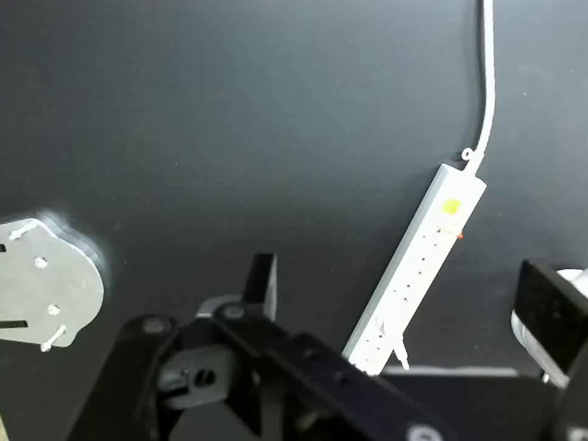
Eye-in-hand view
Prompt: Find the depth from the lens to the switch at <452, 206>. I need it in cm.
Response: roughly 54.4 cm

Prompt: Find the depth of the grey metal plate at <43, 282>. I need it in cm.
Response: roughly 61.6 cm

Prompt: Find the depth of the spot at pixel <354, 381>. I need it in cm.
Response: roughly 8.4 cm

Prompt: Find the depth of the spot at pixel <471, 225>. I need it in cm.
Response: roughly 58.3 cm

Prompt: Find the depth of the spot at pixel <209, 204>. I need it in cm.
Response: roughly 58.5 cm

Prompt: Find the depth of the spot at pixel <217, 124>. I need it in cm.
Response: roughly 55.0 cm

